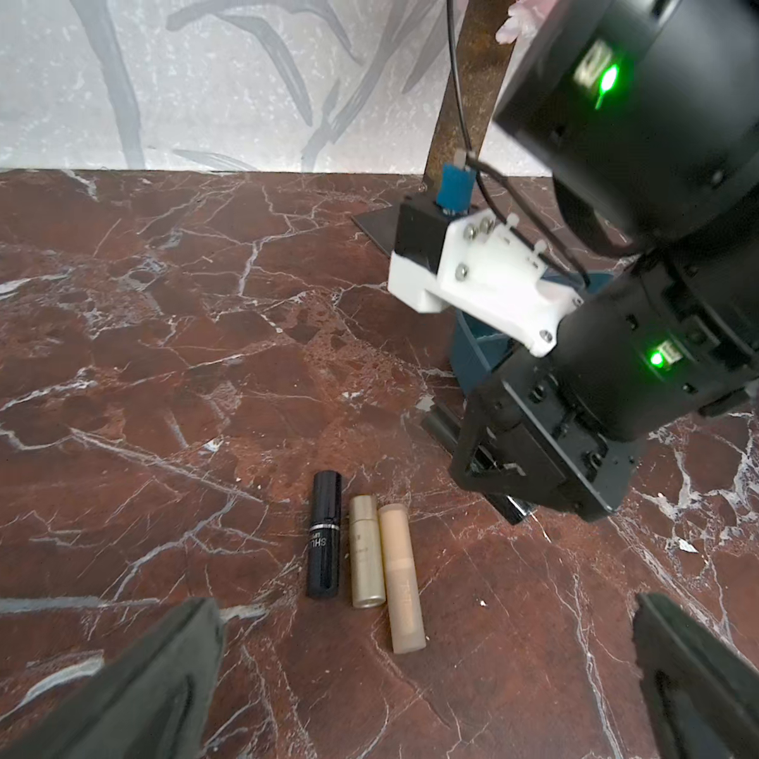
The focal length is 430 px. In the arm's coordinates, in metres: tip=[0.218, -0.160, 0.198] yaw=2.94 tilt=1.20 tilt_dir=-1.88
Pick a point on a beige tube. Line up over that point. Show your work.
Beige tube: pixel (394, 517)
Going straight down, the gripper lands at: (337, 712)
Offset right in the image ≈ 0.024 m
Offset up in the image ≈ 0.100 m
Image right, in the arm's axes = (cos(yaw), sin(yaw)) = (cos(2.94), sin(2.94)) = (-0.980, 0.200)
Image up, in the arm's axes = (-sin(yaw), cos(yaw)) = (-0.200, -0.980)
Move = offset right · image right + offset up · image up = 0.024 · (-0.980, 0.200) + 0.100 · (-0.200, -0.980) = (-0.044, -0.093) m
Target = tip + move = (0.218, -0.160) + (-0.044, -0.093) = (0.174, -0.253) m
Distance to move = √((-0.044)² + (-0.093)²) = 0.103 m
Lined up before moving (within 0.02 m)? 0.103 ≥ 0.02, so no
